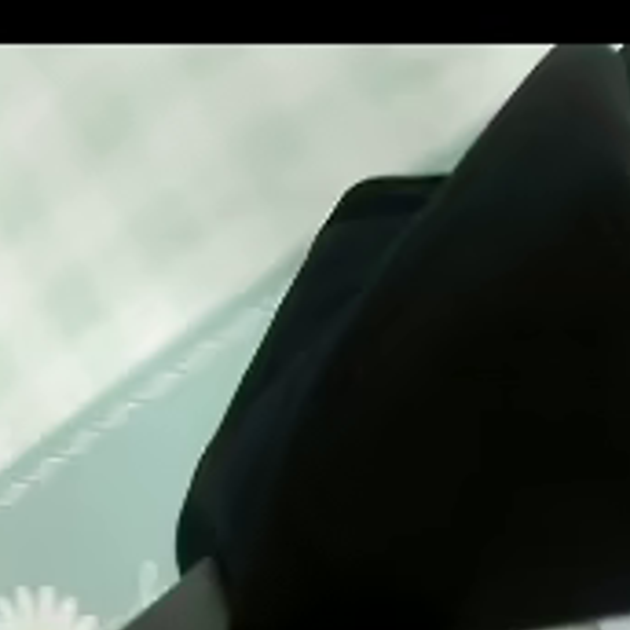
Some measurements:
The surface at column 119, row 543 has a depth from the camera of 22 inches.
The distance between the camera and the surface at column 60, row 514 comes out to 23 inches.
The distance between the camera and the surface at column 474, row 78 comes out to 19 inches.
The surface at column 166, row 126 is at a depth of 21 inches.
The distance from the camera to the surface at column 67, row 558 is 23 inches.
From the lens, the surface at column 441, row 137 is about 20 inches away.
